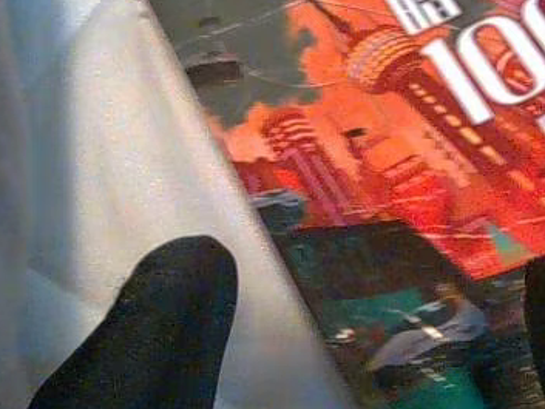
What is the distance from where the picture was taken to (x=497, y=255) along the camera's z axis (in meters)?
0.124

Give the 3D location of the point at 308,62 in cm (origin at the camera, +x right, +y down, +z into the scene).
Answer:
(0.9, -3.4, 15.1)

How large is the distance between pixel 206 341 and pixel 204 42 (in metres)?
0.096

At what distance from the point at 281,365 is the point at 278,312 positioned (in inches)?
0.41

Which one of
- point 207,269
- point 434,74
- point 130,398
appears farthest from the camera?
point 434,74

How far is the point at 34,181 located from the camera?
151 mm

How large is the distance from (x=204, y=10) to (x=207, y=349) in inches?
4.13

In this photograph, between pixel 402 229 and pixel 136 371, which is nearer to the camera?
pixel 136 371

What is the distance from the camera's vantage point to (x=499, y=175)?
131 mm

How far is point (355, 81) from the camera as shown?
0.479 ft

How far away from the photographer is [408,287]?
12.4 centimetres

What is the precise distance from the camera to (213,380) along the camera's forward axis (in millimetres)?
89

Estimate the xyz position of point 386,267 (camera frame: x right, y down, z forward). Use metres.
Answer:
(0.024, 0.013, 0.127)

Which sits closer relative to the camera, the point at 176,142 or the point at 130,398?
the point at 130,398

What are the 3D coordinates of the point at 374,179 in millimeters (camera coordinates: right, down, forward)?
(22, -5, 135)

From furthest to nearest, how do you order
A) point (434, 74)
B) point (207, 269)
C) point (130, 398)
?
point (434, 74) → point (207, 269) → point (130, 398)

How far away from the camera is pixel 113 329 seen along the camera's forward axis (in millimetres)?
73

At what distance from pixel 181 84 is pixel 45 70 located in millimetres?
36

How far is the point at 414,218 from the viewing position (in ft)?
0.427

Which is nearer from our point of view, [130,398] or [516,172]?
[130,398]

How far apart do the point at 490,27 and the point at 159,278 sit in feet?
0.347

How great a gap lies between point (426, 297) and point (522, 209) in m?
0.028

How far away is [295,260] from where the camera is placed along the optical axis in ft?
0.431
